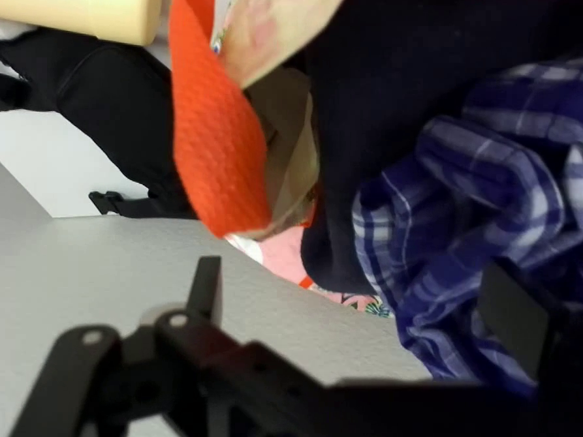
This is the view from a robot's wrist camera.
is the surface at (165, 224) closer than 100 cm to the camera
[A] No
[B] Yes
B
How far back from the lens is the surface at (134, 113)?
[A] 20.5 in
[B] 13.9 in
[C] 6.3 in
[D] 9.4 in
A
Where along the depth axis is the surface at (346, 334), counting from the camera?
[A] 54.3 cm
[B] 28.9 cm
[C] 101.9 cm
A
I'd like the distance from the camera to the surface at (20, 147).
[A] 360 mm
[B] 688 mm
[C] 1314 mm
B
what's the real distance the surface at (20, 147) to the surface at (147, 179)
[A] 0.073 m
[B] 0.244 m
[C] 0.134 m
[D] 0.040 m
B
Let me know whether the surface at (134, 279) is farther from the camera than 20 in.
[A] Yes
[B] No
A
